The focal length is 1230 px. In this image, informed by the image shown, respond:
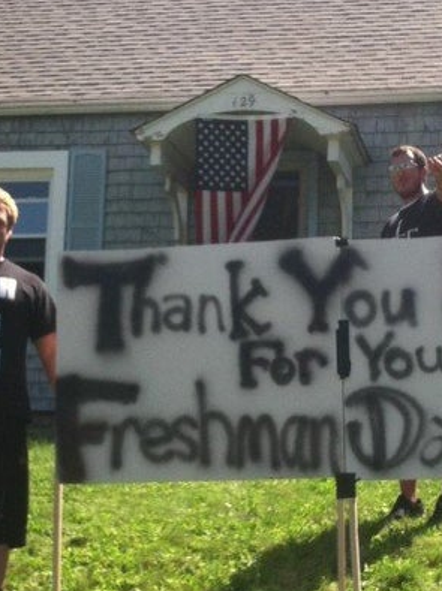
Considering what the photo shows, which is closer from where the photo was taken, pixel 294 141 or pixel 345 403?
pixel 345 403

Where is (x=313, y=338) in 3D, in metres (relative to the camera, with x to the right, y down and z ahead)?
(0.39, 0.18, 5.18)

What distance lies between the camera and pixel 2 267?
17.1ft

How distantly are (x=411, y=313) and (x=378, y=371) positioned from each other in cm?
29

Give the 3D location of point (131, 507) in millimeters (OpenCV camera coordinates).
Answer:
(-514, 1223, 7115)

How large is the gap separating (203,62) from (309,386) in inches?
372

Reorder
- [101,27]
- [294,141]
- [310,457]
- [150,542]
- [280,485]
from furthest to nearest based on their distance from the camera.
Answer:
[101,27] → [294,141] → [280,485] → [150,542] → [310,457]

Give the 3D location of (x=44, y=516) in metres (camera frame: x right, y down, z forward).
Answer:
(-0.99, 1.25, 6.99)

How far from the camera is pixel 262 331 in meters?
5.24

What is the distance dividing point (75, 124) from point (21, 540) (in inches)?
357

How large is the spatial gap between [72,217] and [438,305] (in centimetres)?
847

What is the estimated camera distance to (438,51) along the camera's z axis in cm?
1347

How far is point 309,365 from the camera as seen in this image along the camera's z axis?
203 inches

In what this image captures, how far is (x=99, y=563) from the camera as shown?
19.4 ft

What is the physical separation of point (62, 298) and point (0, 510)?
1019mm

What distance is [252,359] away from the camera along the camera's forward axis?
5.22 meters

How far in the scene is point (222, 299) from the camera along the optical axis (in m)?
5.32

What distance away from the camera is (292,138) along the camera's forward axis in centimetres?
1268

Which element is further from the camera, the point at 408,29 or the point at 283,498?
the point at 408,29

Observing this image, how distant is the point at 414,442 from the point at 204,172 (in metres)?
7.50

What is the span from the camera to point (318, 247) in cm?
527

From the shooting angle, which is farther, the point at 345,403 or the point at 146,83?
the point at 146,83

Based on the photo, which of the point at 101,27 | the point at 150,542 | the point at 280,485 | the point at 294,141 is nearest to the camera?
the point at 150,542
